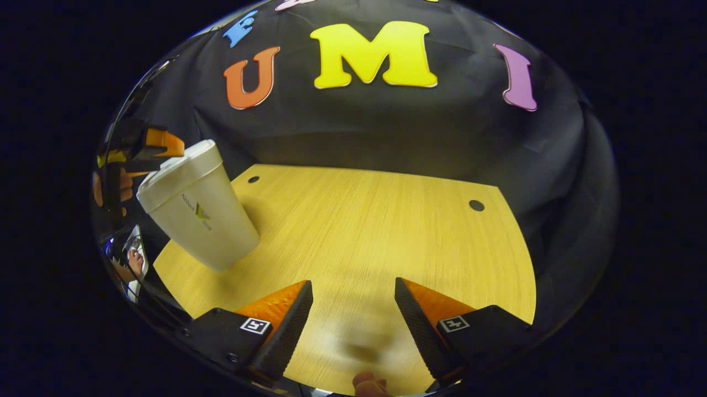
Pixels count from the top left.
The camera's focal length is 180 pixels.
The wooden table located at 375,220 sits 46 centimeters from the camera.
Between the spot at pixel 385,169 and the spot at pixel 275,215, the greater distance from the camera belongs to the spot at pixel 385,169.
From the camera's viewpoint, the farther of the spot at pixel 209,160 and the spot at pixel 442,324 is the spot at pixel 209,160.
